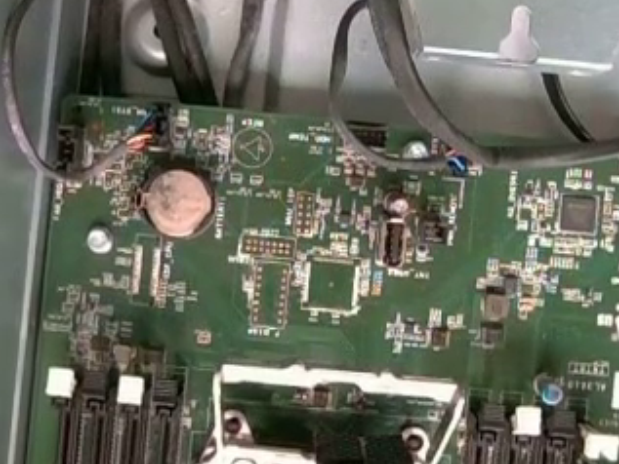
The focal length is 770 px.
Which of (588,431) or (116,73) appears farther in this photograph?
(116,73)

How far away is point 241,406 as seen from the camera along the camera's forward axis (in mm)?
243

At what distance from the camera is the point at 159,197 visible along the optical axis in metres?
0.233

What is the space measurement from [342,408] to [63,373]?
3.30 inches

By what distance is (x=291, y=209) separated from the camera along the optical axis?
24.0 centimetres

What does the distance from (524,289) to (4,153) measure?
15.8 cm

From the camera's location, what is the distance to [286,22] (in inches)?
9.85

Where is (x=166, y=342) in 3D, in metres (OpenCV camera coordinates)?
(-0.044, 0.034, 0.243)

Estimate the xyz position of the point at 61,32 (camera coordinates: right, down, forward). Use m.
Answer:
(-0.076, -0.062, 0.233)

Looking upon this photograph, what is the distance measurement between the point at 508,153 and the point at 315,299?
0.241ft

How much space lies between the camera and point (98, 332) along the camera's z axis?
0.796 feet

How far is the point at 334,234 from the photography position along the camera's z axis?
0.788 ft

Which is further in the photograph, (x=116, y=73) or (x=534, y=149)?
(x=116, y=73)

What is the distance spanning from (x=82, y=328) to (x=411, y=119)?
0.404 ft

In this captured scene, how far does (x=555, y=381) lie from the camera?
23.8 cm

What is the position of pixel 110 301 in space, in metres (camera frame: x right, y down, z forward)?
(-0.062, 0.021, 0.242)

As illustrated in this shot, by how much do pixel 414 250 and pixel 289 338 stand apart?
0.047 meters

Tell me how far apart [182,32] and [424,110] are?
3.93 inches

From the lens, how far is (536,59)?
156 millimetres

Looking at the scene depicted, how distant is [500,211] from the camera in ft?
0.786
